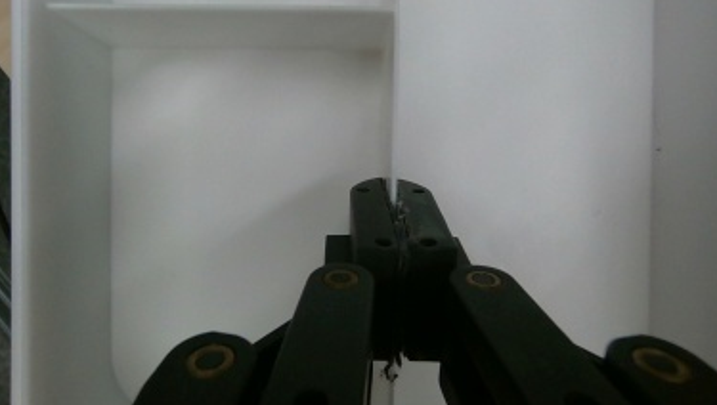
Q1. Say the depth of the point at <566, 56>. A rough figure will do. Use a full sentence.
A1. Relative to the camera, the point at <566, 56> sits at a depth of 192 mm.

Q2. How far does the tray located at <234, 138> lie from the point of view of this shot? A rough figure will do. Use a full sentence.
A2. As far as I can tell, the tray located at <234, 138> is 182 mm from the camera.

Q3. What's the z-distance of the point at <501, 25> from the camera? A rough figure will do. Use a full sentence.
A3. The camera sees the point at <501, 25> at a depth of 191 mm.

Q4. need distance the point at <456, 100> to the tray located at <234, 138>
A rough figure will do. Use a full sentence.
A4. As the crow flies, the point at <456, 100> to the tray located at <234, 138> is 102 mm.

